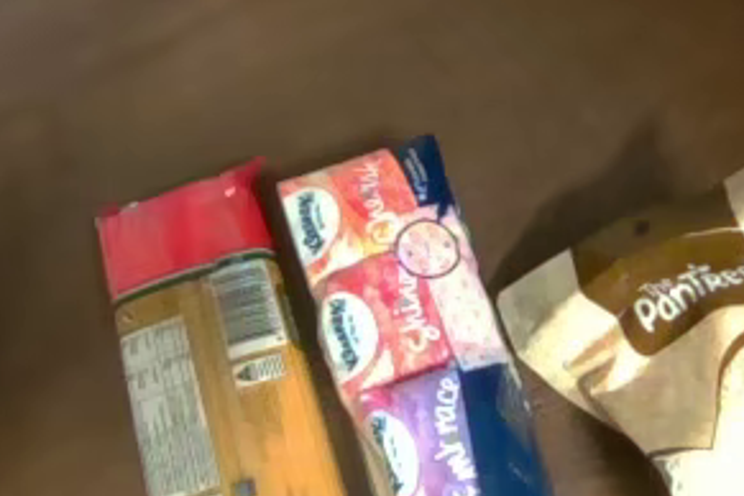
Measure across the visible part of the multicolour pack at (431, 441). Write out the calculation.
Real span ~ 6.4 cm
Edges: (366, 464), (525, 408)
Apparent span = sqrt((525 - 366)**2 + (464 - 408)**2) = 169 px
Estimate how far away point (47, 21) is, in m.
0.514
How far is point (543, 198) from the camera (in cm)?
41.0
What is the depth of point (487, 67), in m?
0.447
